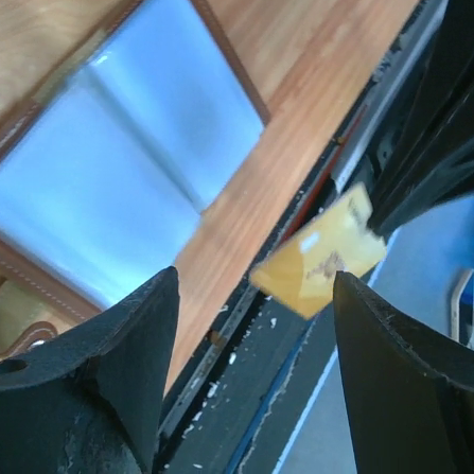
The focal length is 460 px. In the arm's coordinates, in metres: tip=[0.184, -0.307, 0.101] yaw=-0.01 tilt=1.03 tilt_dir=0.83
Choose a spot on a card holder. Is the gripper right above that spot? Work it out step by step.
Card holder: pixel (74, 200)
Spot straight below the gripper: (116, 236)
Offset right in the picture ≈ -0.018 m
Offset up in the picture ≈ 0.018 m
Picture right, in the arm's axes = (cos(yaw), sin(yaw)) = (cos(-0.01), sin(-0.01)) = (1.000, -0.010)
Picture up, in the arm's axes = (-sin(yaw), cos(yaw)) = (0.010, 1.000)
Move = offset right * picture right + offset up * picture up = -0.018 * (1.000, -0.010) + 0.018 * (0.010, 1.000) = (-0.018, 0.018) m
New position = tip + move = (0.184, -0.307) + (-0.018, 0.018) = (0.166, -0.289) m
Length of the move = sqrt((-0.018)^2 + 0.018^2) = 0.025 m
Lined up (within 0.02 m)? 0.025 >= 0.02, so no
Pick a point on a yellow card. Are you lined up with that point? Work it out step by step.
Yellow card: pixel (334, 246)
Spot straight below the gripper: (116, 236)
Offset right in the picture ≈ 0.045 m
Offset up in the picture ≈ 0.002 m
Picture right, in the arm's axes = (cos(yaw), sin(yaw)) = (cos(-0.01), sin(-0.01)) = (1.000, -0.010)
Picture up, in the arm's axes = (-sin(yaw), cos(yaw)) = (0.010, 1.000)
Move = offset right * picture right + offset up * picture up = 0.045 * (1.000, -0.010) + 0.002 * (0.010, 1.000) = (0.045, 0.002) m
New position = tip + move = (0.184, -0.307) + (0.045, 0.002) = (0.229, -0.305) m
Length of the move = sqrt(0.045^2 + 0.002^2) = 0.045 m
Lined up (within 0.02 m)? 0.045 >= 0.02, so no
